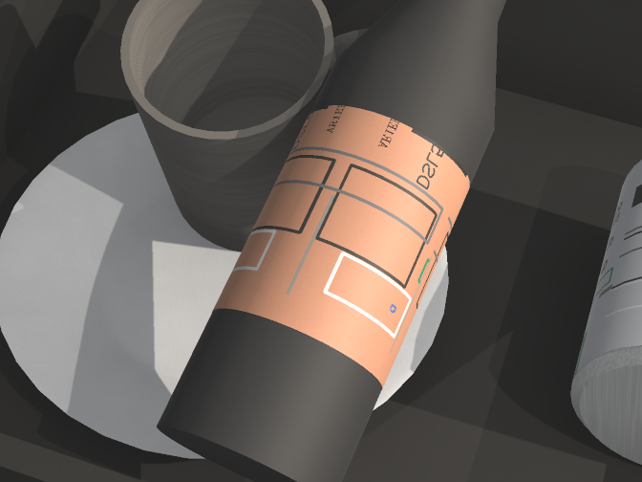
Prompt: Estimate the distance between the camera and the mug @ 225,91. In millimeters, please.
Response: 522 mm

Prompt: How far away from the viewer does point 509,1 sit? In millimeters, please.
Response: 541 mm

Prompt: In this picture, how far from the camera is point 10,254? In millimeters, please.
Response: 486 mm

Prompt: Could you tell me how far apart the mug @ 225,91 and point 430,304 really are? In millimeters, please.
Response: 129 mm

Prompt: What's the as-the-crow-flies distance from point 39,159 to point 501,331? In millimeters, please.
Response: 215 mm

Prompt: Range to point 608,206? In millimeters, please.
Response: 538 mm

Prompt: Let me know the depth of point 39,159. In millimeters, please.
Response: 540 mm

